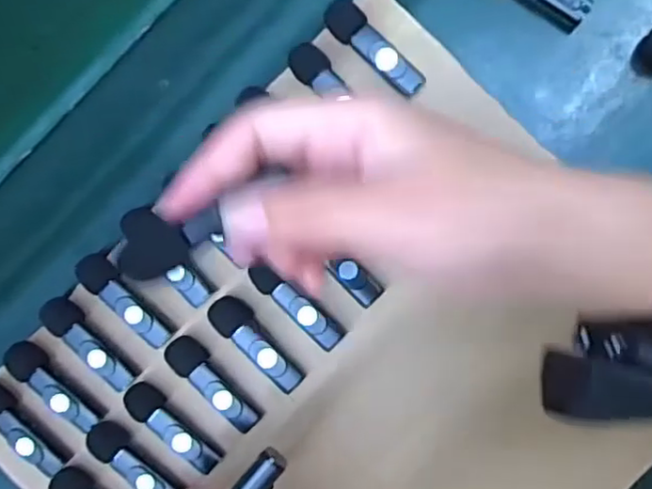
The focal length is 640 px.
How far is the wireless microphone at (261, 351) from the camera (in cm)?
35.4
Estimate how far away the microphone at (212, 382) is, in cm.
35.6
